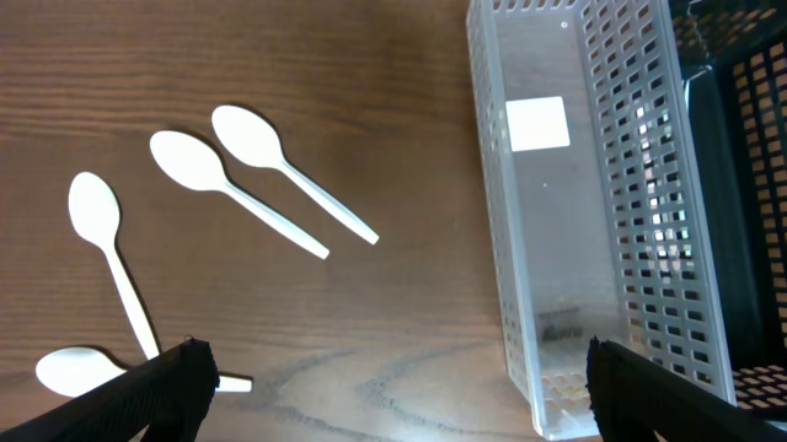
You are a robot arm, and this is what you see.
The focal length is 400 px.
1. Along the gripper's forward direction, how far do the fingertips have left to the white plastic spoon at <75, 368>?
Roughly 0.157 m
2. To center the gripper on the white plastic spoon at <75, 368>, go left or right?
Left
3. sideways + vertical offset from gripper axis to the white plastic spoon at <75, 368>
Left by 0.253 m and down by 0.170 m
